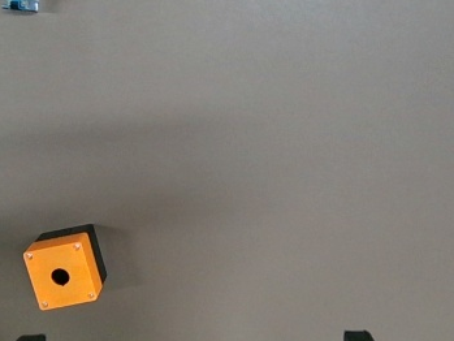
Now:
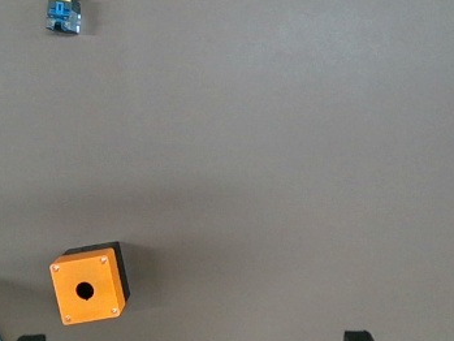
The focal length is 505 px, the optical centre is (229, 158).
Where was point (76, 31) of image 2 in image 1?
[34, 10]
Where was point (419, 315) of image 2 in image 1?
[391, 284]
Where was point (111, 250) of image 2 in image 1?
[85, 235]
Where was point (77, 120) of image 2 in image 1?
[42, 103]
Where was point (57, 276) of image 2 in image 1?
[32, 264]
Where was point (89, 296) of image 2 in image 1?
[65, 281]
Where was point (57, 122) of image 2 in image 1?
[21, 106]
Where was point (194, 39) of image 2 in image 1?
[160, 15]
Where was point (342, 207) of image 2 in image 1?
[316, 183]
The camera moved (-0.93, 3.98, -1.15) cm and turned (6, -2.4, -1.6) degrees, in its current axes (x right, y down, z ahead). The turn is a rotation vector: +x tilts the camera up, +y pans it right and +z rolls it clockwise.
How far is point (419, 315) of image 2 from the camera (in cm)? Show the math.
In image 1: (391, 284)
Lens distortion: small
With the camera's turn undone = (391, 284) rotated by (-6, 2.4, 1.6) degrees = (416, 349)
Shift in y = 349 - 315 = 34 px
Pixels from centre = 349 - 158 = 191 px
Depth = (focal length * move down - pixels from centre * move ahead) / shift = (505 * 3.98 - 191 * (-1.15)) / 34 = (2009.9 - (-219.65)) / 34 = 2229.55 / 34 = 65.6 cm
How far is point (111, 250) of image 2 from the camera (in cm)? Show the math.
In image 1: (85, 235)
Lens distortion: small
With the camera's turn undone = (85, 235) rotated by (-6, 2.4, 1.6) degrees = (102, 285)
Shift in y = 285 - 250 = 35 px
Pixels from centre = 285 - 158 = 127 px
Depth = (focal length * move down - pixels from centre * move ahead) / shift = (505 * 3.98 - 127 * (-1.15)) / 35 = (2009.9 - (-146.05)) / 35 = 2155.95 / 35 = 61.6 cm
